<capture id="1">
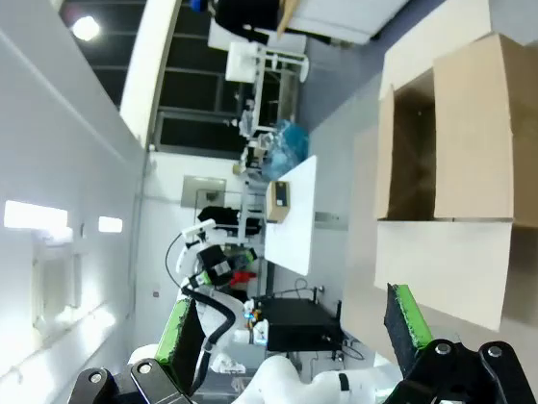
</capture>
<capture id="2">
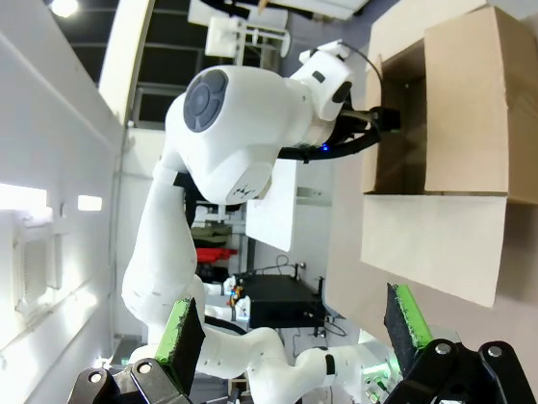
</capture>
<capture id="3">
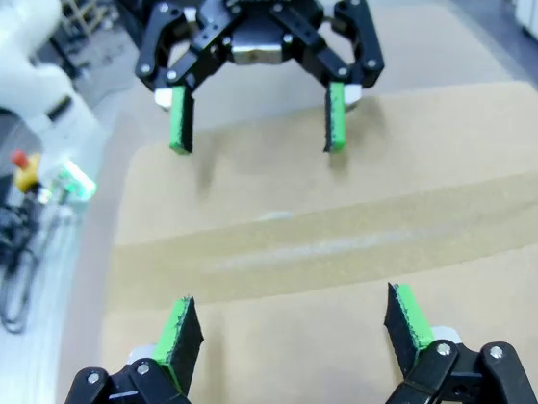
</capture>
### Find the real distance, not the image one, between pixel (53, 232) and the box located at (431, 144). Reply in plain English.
0.67 meters

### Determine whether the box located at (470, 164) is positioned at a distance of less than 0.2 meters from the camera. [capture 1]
no

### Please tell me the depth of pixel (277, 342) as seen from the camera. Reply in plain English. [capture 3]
0.17 meters, roughly.

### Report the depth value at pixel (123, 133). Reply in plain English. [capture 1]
Estimated at 4.33 meters.

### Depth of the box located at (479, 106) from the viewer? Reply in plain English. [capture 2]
Somewhere near 0.37 meters.

